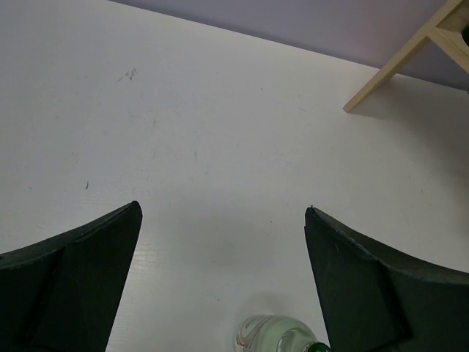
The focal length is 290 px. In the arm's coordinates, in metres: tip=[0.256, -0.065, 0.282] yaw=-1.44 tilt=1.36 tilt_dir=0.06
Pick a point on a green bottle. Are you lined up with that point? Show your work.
Green bottle: pixel (262, 333)
Spot straight below the gripper: (170, 278)
Gap right in the picture ≈ 0.091 m
Gap up in the picture ≈ -0.061 m
Picture right, in the arm's axes = (cos(yaw), sin(yaw)) = (cos(-1.44), sin(-1.44)) = (0.130, -0.991)
Picture up, in the arm's axes = (-sin(yaw), cos(yaw)) = (0.991, 0.130)
Move = gap right × picture right + gap up × picture up = 0.091 × (0.130, -0.991) + (-0.061) × (0.991, 0.130) = (-0.049, -0.098) m
Goal = tip + move = (0.256, -0.065) + (-0.049, -0.098) = (0.207, -0.163) m
Length of the move = √((-0.049)² + (-0.098)²) = 0.110 m
Lined up (within 0.02 m)? 0.110 ≥ 0.02, so no
